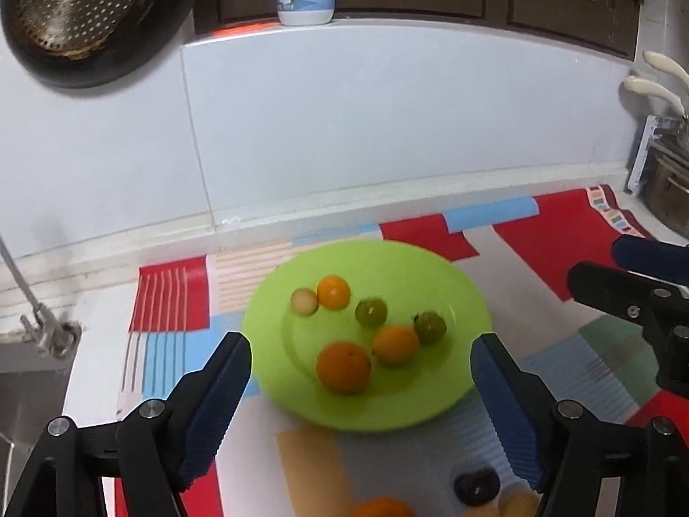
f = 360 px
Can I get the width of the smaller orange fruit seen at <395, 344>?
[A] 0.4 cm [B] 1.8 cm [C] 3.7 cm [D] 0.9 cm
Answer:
[C] 3.7 cm
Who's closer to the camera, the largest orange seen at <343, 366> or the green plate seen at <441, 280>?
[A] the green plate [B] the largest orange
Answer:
[B] the largest orange
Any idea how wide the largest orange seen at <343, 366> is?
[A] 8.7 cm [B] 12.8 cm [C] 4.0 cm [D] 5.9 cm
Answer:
[C] 4.0 cm
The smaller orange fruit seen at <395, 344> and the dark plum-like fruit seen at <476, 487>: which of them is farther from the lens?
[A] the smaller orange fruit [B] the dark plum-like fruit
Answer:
[A] the smaller orange fruit
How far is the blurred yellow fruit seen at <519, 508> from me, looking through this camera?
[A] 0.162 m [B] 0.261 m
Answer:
[A] 0.162 m
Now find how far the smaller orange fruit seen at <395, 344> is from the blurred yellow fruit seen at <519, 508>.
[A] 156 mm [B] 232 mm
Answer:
[A] 156 mm
